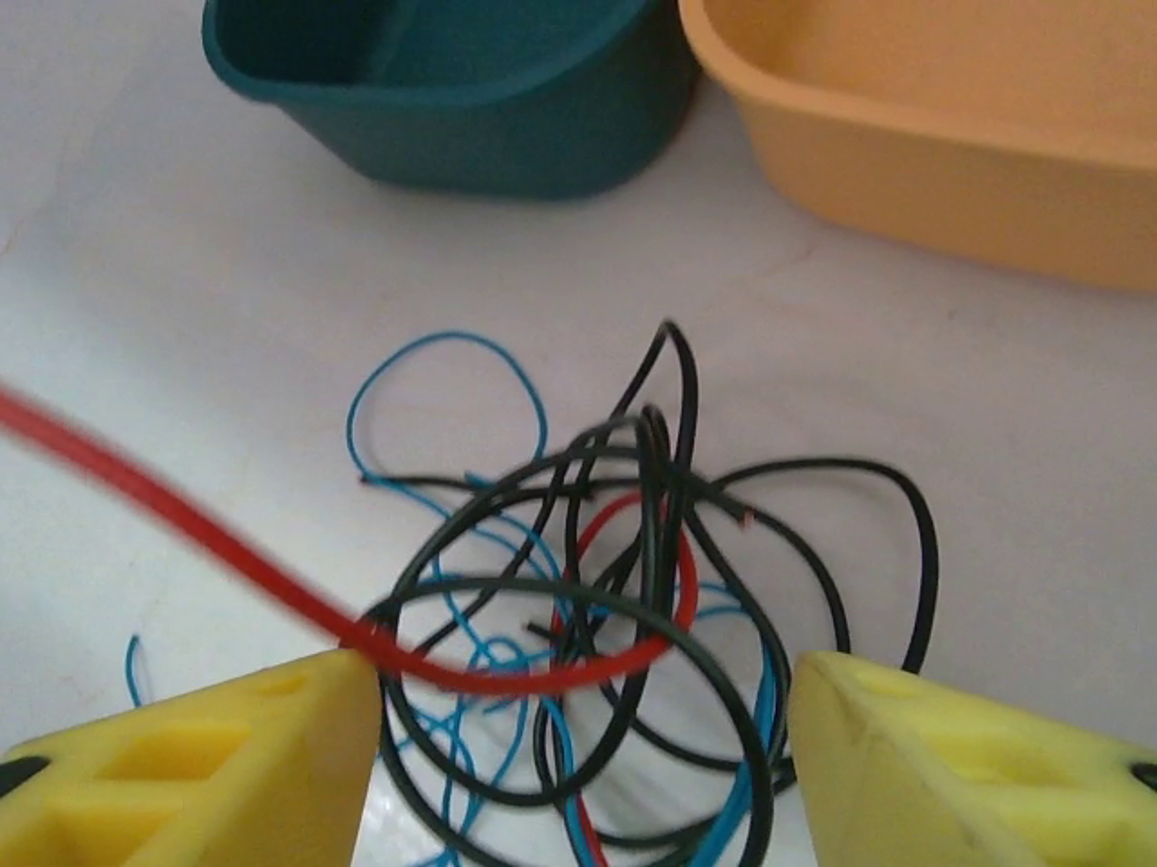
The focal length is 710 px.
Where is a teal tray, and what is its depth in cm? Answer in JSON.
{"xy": [496, 98], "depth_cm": 17.8}
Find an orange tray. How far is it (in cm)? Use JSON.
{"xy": [982, 130], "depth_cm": 13.1}
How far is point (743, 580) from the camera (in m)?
0.185
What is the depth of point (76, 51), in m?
0.382
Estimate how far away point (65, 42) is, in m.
0.389
